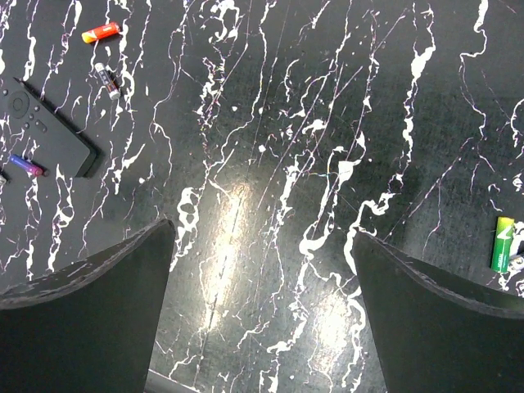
sideways offset of the remote control seen at column 64, row 149 from fingertips (centimetres; positive means right):
-22.0
distance from fingertips to the battery seen at column 504, row 223 (centimetres):
21.4
TCP advance needed to reach the remote control seen at column 64, row 149 (centimetres):
18.9
